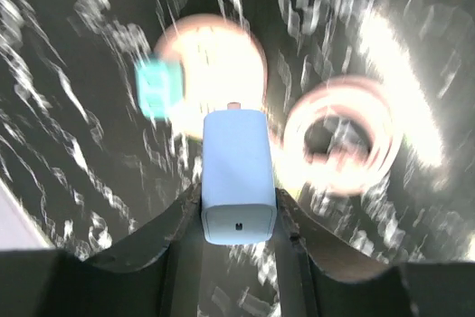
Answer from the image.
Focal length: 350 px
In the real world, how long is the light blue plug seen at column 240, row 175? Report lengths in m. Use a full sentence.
Taking its longest dimension, the light blue plug seen at column 240, row 175 measures about 0.054 m.
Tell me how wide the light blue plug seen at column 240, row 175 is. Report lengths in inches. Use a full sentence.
The breadth of the light blue plug seen at column 240, row 175 is about 1.0 in.
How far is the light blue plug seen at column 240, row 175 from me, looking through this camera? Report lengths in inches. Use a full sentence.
The light blue plug seen at column 240, row 175 is at a depth of 4.9 in.
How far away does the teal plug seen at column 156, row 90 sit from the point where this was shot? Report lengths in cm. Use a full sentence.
Relative to the camera, the teal plug seen at column 156, row 90 sits at a depth of 27.2 cm.
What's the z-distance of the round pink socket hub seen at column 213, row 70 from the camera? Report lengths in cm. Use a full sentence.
From the viewpoint of this photo, the round pink socket hub seen at column 213, row 70 is 30.6 cm away.
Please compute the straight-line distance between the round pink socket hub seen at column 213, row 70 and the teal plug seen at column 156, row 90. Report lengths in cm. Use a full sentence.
The estimated distance from the teal plug seen at column 156, row 90 to the round pink socket hub seen at column 213, row 70 is 5.8 cm.
